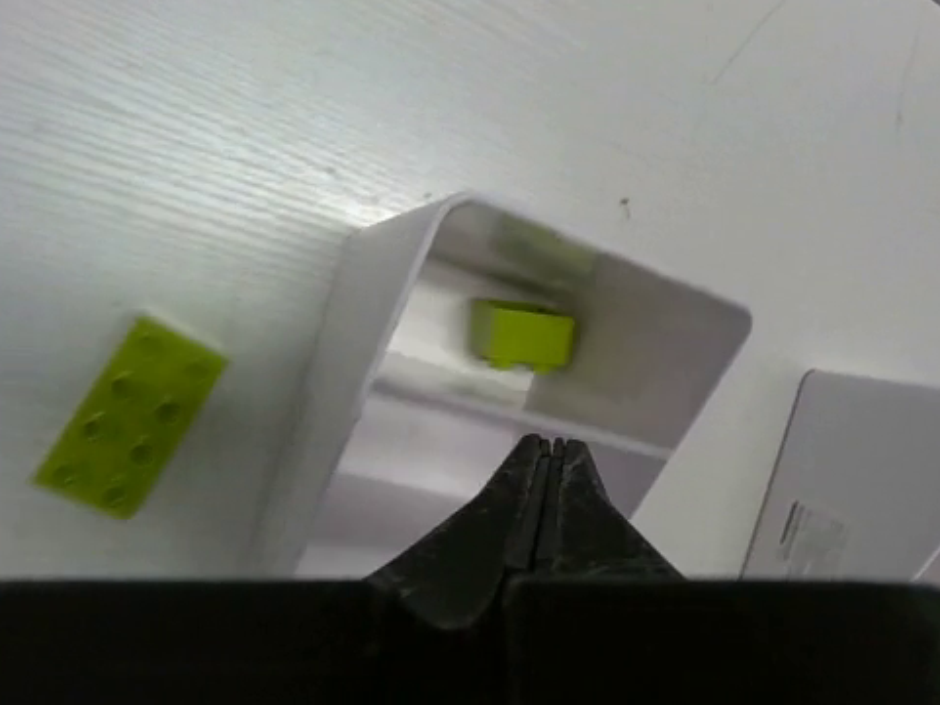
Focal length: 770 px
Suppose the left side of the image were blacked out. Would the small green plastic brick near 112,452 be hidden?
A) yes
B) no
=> A
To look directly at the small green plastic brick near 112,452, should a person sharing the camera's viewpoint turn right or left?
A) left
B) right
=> A
